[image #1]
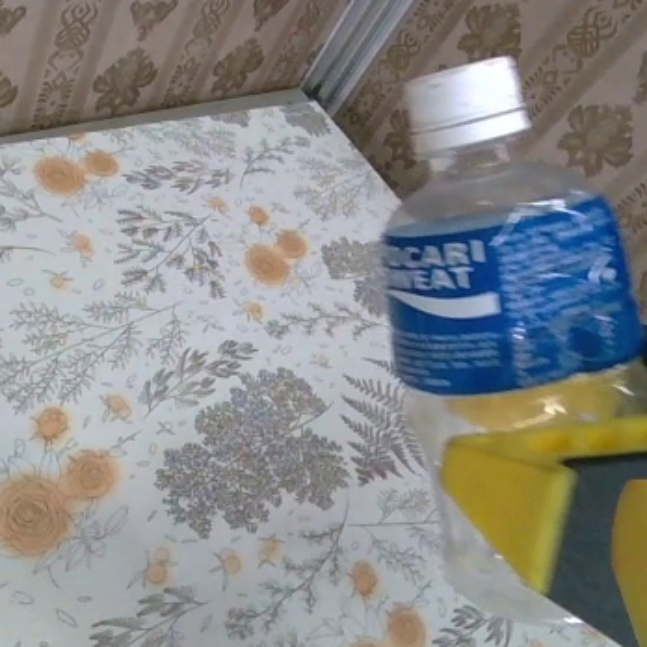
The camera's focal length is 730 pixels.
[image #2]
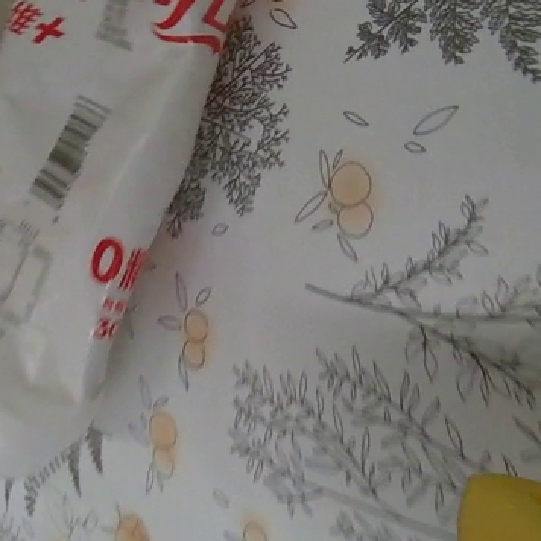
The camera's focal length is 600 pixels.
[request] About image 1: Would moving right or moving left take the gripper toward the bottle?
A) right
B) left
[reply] A
